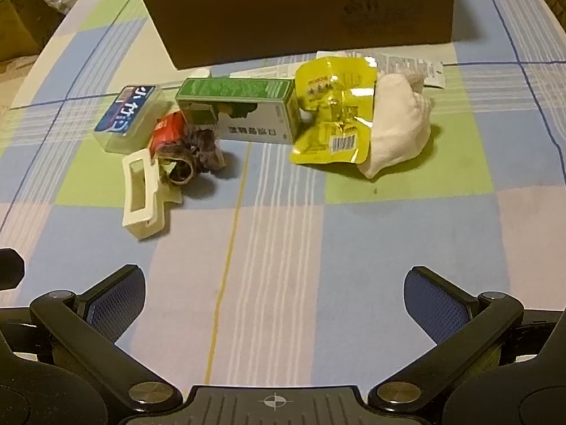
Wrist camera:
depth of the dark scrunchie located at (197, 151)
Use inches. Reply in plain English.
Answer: The dark scrunchie located at (197, 151) lies at roughly 15.1in from the camera.
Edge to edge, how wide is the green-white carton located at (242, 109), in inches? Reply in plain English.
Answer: The real width of the green-white carton located at (242, 109) is roughly 2.5in.
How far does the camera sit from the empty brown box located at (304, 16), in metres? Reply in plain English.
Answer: Measured from the camera, the empty brown box located at (304, 16) is 0.442m away.
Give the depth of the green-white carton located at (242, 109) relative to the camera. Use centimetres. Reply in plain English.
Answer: Relative to the camera, the green-white carton located at (242, 109) sits at a depth of 39.1cm.
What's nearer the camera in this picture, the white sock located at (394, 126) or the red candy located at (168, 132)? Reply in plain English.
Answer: Between the white sock located at (394, 126) and the red candy located at (168, 132), the one closer to the camera is the white sock.
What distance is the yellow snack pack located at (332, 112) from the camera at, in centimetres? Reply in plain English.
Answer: The yellow snack pack located at (332, 112) sits 37.7cm from the camera.
